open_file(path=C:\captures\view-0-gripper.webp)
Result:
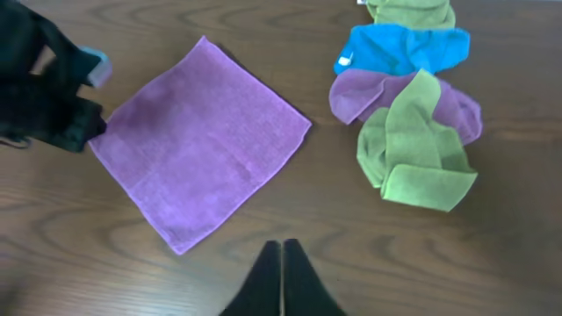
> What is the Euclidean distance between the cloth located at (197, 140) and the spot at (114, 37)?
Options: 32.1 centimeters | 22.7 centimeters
32.1 centimeters
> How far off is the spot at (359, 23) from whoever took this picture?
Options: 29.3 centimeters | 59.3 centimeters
59.3 centimeters
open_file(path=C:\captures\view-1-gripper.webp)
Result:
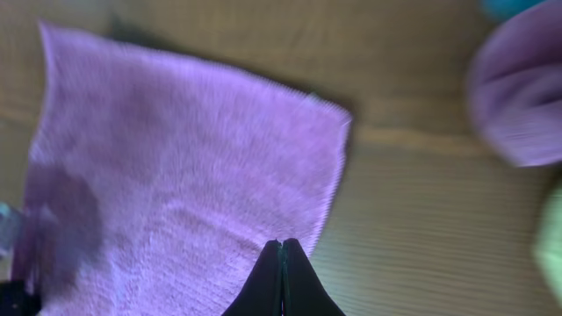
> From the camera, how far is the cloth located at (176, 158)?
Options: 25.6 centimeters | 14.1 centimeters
25.6 centimeters
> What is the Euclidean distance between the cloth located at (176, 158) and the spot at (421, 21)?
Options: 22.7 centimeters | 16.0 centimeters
22.7 centimeters
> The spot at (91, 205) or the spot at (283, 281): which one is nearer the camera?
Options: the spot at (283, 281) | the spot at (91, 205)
the spot at (283, 281)
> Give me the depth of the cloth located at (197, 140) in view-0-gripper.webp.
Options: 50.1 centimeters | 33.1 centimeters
50.1 centimeters
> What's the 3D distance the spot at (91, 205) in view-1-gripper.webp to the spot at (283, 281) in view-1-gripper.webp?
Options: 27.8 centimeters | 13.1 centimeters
27.8 centimeters
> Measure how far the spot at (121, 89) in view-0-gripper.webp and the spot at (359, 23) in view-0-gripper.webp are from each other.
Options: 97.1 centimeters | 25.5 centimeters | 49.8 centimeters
49.8 centimeters
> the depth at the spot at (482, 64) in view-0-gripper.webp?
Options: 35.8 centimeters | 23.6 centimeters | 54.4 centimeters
54.4 centimeters
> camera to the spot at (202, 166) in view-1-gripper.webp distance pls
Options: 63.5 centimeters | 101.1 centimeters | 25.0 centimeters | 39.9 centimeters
25.0 centimeters
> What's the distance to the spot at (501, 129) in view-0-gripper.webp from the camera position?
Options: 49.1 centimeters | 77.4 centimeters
49.1 centimeters
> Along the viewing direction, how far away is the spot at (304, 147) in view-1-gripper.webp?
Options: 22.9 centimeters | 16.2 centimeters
22.9 centimeters
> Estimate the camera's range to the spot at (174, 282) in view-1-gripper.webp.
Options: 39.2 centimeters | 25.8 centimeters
25.8 centimeters
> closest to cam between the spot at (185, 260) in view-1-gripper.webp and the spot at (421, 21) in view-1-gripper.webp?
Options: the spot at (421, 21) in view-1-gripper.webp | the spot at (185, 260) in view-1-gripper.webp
the spot at (421, 21) in view-1-gripper.webp
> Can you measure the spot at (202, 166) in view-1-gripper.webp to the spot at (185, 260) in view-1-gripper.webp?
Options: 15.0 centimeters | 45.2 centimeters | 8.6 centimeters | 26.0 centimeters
8.6 centimeters
